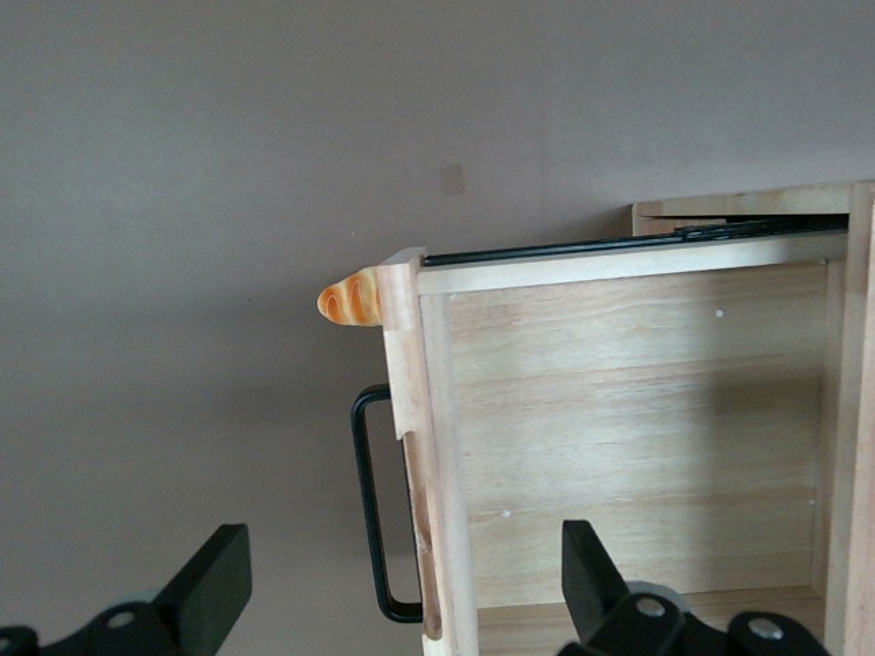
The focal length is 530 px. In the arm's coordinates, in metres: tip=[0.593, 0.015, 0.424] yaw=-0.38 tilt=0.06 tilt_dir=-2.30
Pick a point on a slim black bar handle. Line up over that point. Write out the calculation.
Slim black bar handle: pixel (372, 506)
Going straight down, the gripper lands at: (421, 390)
Offset right in the picture ≈ -0.036 m
Offset up in the picture ≈ -0.095 m
Picture right, in the arm's axes = (cos(yaw), sin(yaw)) = (cos(-0.38), sin(-0.38)) = (0.929, -0.371)
Picture up, in the arm's axes = (-sin(yaw), cos(yaw)) = (0.371, 0.929)
Move = offset right * picture right + offset up * picture up = -0.036 * (0.929, -0.371) + (-0.095) * (0.371, 0.929) = (-0.069, -0.075) m
Goal = tip + move = (0.593, 0.015) + (-0.069, -0.075) = (0.524, -0.060) m
Distance to move = sqrt((-0.069)^2 + (-0.075)^2) = 0.102 m
Lined up before moving (within 0.02 m)? 0.102 >= 0.02, so no
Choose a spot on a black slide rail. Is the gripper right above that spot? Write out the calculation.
Black slide rail: pixel (617, 243)
Going straight down, the gripper lands at: (421, 390)
Offset right in the picture ≈ 0.112 m
Offset up in the picture ≈ 0.071 m
Picture right, in the arm's axes = (cos(yaw), sin(yaw)) = (cos(-0.38), sin(-0.38)) = (0.929, -0.371)
Picture up, in the arm's axes = (-sin(yaw), cos(yaw)) = (0.371, 0.929)
Move = offset right * picture right + offset up * picture up = 0.112 * (0.929, -0.371) + 0.071 * (0.371, 0.929) = (0.130, 0.024) m
Goal = tip + move = (0.593, 0.015) + (0.130, 0.024) = (0.723, 0.039) m
Distance to move = sqrt(0.130^2 + 0.024^2) = 0.132 m
Lined up (within 0.02 m)? 0.132 >= 0.02, so no
